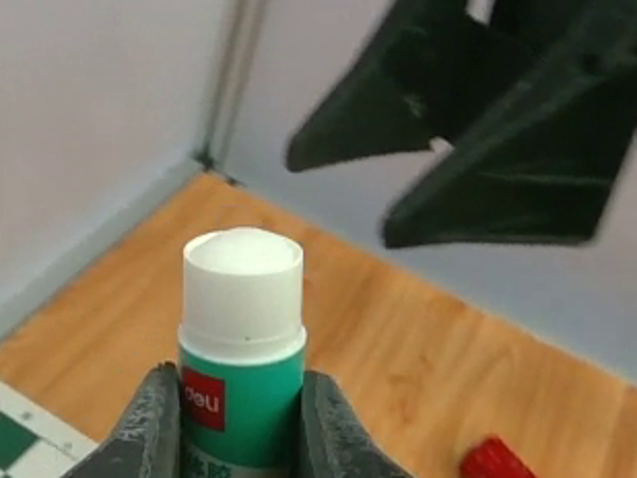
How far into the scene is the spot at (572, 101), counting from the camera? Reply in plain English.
The range from the camera to the spot at (572, 101) is 28.6cm.

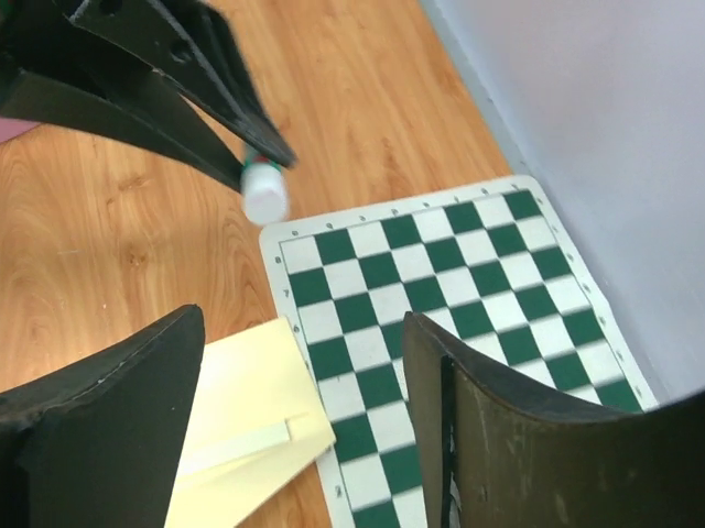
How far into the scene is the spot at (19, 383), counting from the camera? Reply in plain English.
The range from the camera to the spot at (19, 383) is 40.0cm.

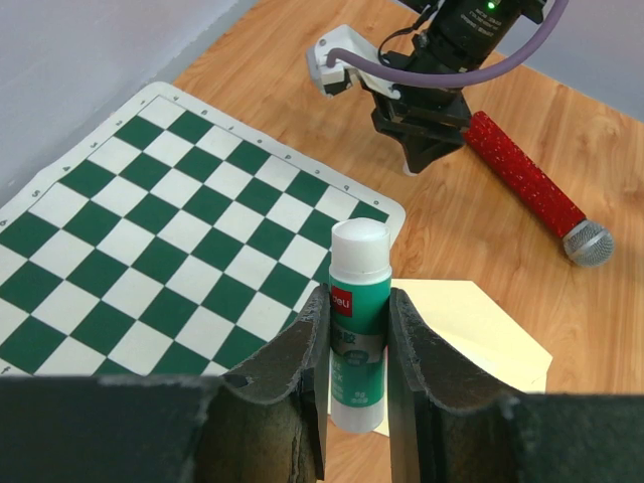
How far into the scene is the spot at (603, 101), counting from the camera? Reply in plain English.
The range from the camera to the spot at (603, 101) is 69.8cm.

